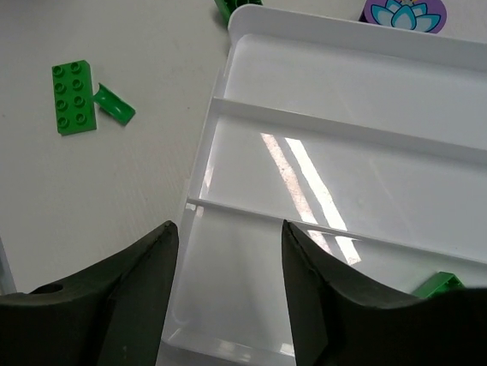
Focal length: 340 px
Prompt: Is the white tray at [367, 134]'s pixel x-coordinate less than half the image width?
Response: no

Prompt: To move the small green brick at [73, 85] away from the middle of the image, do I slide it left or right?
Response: left

